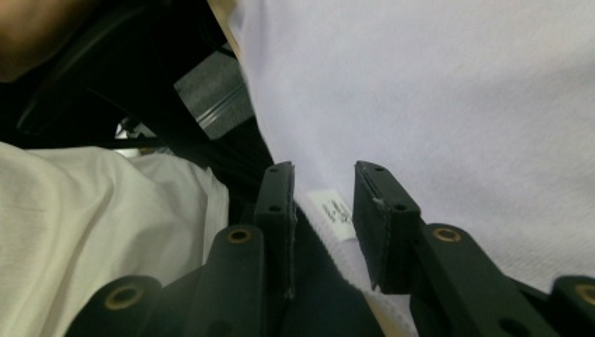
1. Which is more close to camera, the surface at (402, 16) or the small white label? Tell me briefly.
The small white label is nearer the lens.
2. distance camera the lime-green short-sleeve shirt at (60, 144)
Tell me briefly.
I'd need a view that shows the lime-green short-sleeve shirt, and this one doesn't.
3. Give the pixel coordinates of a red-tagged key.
There isn't a red-tagged key in this view.
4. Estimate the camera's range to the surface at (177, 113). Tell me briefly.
About 18.8 in from the camera.
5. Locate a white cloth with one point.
(451, 91)
